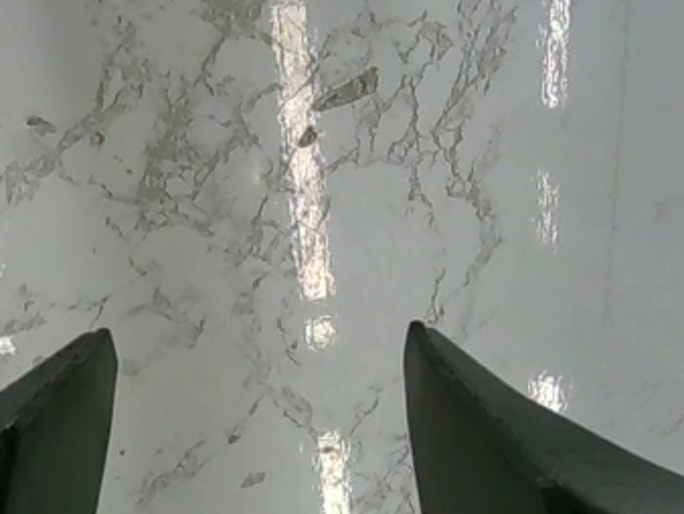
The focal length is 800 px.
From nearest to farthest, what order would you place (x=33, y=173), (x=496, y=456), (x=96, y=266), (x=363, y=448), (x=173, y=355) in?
(x=496, y=456) → (x=33, y=173) → (x=96, y=266) → (x=173, y=355) → (x=363, y=448)

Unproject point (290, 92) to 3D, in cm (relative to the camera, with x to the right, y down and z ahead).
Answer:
(-1.8, -5.7, 27.5)

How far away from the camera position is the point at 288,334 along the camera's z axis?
314 mm

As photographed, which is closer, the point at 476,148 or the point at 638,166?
the point at 476,148

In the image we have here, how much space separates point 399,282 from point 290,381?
6.0 cm

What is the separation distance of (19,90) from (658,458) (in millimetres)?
351

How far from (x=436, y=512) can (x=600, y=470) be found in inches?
1.84

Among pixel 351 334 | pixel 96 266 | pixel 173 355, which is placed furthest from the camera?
pixel 351 334

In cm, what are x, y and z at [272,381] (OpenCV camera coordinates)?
(-2.9, 5.0, 32.0)

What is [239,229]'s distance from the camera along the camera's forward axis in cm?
28.9

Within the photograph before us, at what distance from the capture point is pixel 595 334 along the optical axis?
1.208 ft

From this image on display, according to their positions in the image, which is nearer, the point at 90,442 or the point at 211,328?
the point at 90,442

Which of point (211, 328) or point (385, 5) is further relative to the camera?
point (211, 328)

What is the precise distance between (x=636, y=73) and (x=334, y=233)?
13.4 centimetres

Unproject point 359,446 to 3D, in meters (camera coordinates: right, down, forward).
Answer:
(0.007, 0.082, 0.349)

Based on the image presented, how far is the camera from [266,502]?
1.132 ft

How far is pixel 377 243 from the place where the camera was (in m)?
0.311

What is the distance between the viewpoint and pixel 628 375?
1.265 feet

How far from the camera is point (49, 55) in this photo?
0.243 meters

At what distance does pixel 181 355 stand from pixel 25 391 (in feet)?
0.644

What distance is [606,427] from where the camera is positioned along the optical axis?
1.299ft

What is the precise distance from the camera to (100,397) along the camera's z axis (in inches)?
5.26

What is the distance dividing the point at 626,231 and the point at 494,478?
279 millimetres
